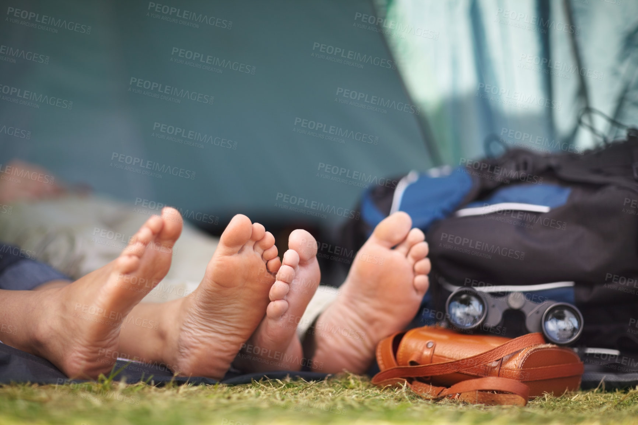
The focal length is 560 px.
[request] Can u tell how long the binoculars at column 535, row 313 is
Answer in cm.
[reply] Somewhere around 14.0 centimetres.
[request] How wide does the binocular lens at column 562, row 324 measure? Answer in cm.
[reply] Somewhere near 4.0 centimetres.
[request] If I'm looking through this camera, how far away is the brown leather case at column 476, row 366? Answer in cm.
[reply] Maybe 51.6 centimetres.
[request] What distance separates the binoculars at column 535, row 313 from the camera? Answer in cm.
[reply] I'd estimate 56.0 centimetres.
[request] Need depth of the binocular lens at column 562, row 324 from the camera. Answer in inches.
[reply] I'd say 21.7 inches.
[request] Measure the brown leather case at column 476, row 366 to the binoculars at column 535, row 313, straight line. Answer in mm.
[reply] About 93 millimetres apart.
